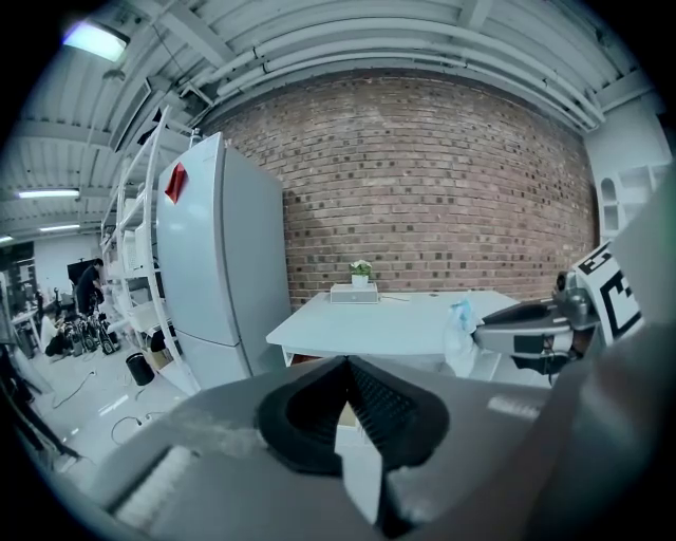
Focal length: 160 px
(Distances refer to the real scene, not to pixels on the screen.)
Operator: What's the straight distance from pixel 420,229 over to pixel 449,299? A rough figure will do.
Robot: About 43 cm.
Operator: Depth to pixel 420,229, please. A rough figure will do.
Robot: 88 cm or so.
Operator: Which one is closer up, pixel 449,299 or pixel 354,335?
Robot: Closer: pixel 354,335
